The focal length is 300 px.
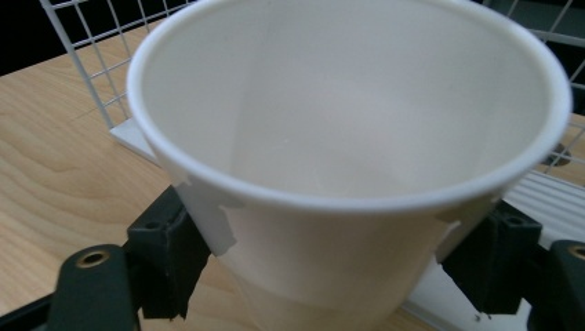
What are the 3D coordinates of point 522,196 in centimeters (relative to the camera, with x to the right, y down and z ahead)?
(16.7, 2.3, 21.5)

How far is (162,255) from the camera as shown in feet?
0.218

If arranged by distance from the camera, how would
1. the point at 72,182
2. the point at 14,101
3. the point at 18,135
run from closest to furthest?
the point at 72,182 < the point at 18,135 < the point at 14,101

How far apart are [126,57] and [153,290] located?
41.7cm

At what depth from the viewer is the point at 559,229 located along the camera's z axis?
19.6 cm

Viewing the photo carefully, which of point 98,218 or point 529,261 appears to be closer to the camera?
point 529,261

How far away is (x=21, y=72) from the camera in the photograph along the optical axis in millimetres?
366

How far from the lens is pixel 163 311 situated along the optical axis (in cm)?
7.1

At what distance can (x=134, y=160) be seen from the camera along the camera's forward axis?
10.24 inches

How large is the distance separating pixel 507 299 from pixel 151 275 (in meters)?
0.085

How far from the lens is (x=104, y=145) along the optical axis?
273 mm

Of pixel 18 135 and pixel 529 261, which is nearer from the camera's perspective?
pixel 529 261

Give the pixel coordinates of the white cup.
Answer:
(345, 138)

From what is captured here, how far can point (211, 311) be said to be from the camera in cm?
17.3

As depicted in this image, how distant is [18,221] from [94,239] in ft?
0.207

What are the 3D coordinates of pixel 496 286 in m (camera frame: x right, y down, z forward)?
(0.049, 0.029, 0.071)

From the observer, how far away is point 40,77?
356 millimetres

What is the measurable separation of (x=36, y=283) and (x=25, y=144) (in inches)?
6.15
